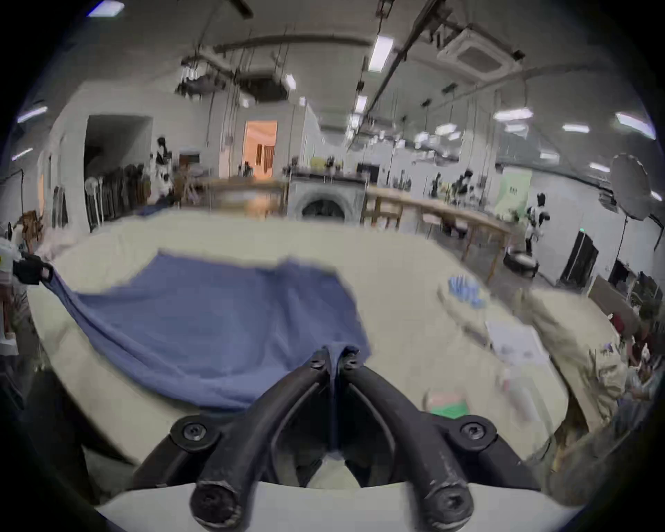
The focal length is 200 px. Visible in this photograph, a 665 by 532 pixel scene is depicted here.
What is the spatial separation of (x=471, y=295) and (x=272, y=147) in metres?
6.69

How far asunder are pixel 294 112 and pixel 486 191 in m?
6.57

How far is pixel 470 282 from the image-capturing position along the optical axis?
61.1 centimetres

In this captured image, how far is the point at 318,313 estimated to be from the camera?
36.3cm

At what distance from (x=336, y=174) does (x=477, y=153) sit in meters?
6.21

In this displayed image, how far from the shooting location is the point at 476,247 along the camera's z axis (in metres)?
3.42

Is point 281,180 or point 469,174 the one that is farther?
point 469,174

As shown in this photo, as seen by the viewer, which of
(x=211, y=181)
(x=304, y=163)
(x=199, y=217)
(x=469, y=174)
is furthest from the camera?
(x=304, y=163)

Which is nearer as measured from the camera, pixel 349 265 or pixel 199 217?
pixel 349 265

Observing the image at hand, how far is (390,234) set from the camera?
103.8 centimetres

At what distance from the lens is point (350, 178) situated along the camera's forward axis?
4.530 feet

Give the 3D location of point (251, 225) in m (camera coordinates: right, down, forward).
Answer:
(-0.382, -0.193, 0.873)

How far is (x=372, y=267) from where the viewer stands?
0.63m

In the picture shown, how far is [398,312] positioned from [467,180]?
4.30 m

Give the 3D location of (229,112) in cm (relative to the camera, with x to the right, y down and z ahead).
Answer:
(-317.0, -475.9, 428.9)

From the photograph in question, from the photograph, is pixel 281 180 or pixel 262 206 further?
pixel 262 206

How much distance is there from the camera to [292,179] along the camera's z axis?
4.542 ft

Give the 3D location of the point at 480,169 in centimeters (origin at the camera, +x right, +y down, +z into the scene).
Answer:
(469.1, -305.3, 458.3)

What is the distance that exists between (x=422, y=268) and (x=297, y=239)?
1.628 feet

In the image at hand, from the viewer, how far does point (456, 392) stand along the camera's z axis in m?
0.24

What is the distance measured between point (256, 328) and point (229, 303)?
0.09 meters

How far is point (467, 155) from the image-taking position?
4.70 m

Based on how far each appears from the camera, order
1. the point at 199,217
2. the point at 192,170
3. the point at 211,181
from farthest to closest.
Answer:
the point at 192,170
the point at 211,181
the point at 199,217
